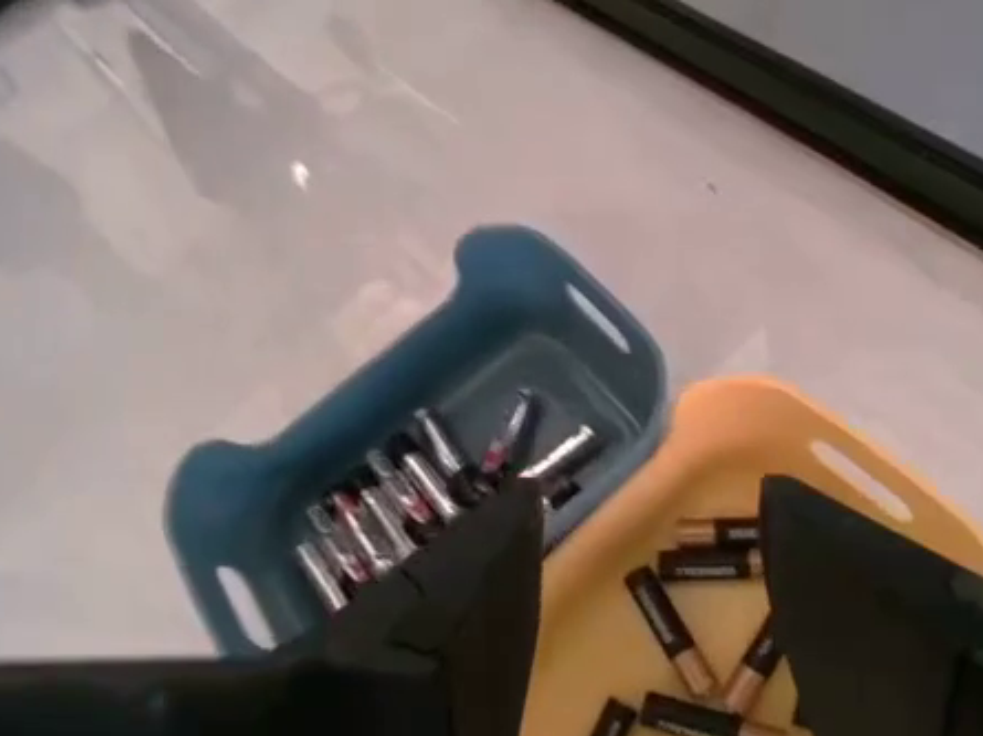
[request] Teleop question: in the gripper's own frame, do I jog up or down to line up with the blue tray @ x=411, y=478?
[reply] down
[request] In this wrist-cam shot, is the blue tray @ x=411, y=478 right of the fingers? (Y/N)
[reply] N
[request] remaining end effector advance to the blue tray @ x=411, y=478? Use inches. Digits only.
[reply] 5.8
